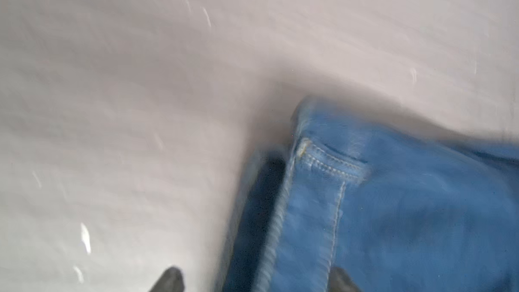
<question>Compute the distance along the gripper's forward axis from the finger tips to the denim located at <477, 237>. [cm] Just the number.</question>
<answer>11.1</answer>
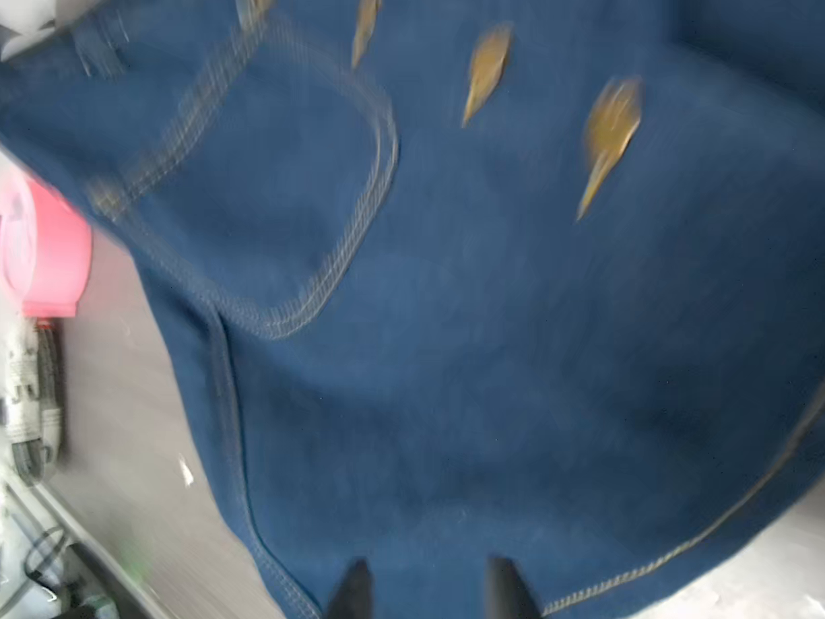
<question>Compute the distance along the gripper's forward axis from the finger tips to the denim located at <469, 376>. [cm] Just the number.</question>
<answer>7.9</answer>
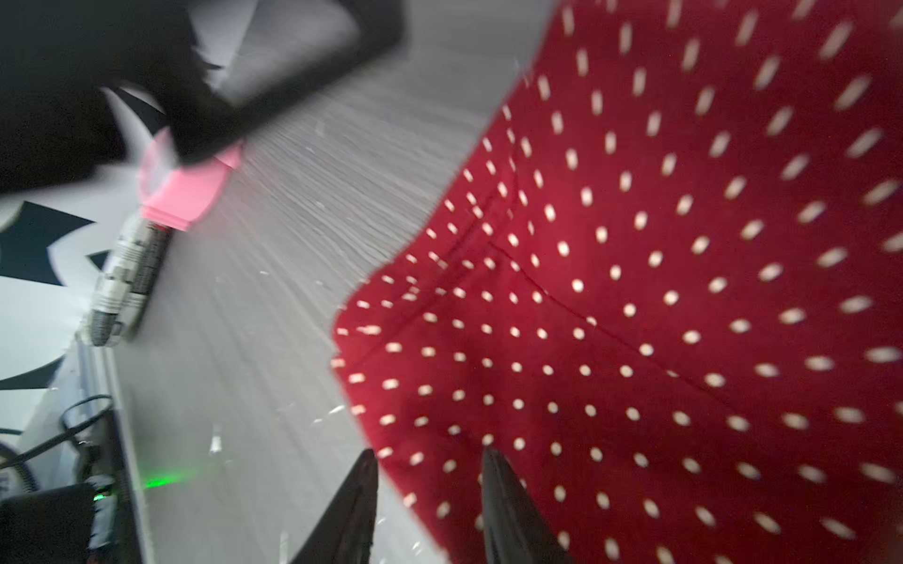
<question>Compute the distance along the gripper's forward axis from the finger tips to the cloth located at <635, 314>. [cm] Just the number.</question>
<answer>3.6</answer>
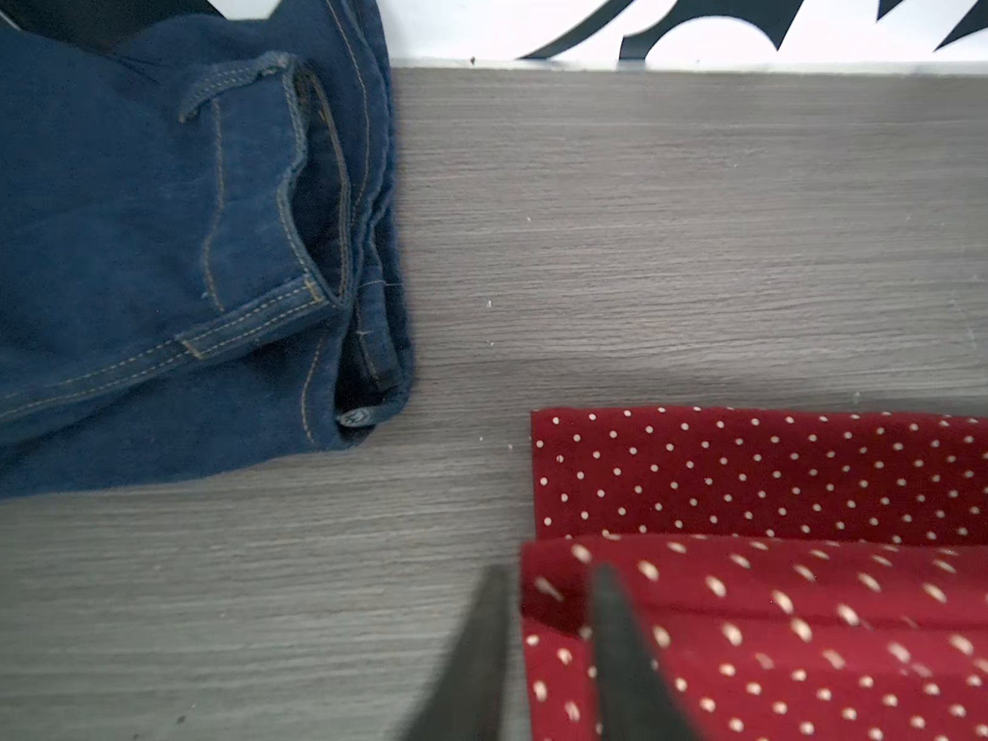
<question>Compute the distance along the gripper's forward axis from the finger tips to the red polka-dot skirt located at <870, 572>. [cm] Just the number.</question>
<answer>2.7</answer>
